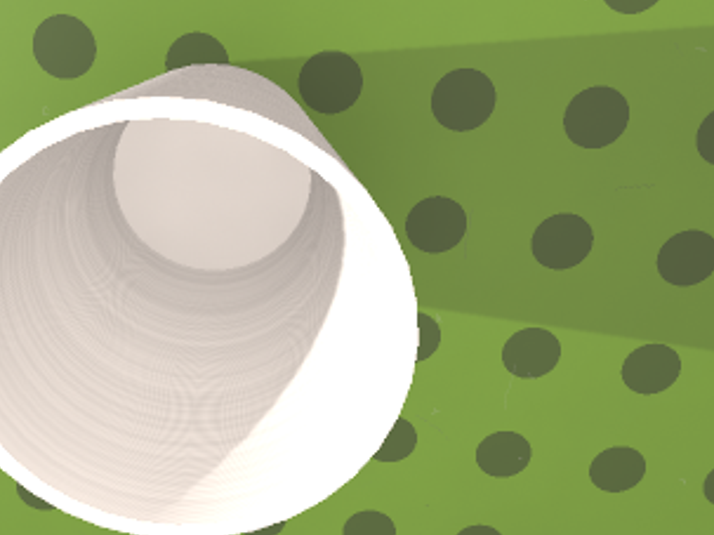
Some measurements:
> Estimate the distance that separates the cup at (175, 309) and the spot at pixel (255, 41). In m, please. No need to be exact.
0.06 meters
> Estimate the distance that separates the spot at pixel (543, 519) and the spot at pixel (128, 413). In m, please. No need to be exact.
0.14 meters
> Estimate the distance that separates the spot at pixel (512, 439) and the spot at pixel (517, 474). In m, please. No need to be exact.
0.01 meters
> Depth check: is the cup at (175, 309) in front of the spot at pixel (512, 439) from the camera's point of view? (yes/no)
yes
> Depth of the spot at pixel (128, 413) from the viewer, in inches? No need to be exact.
7 inches
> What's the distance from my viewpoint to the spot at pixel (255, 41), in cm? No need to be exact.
21 centimeters
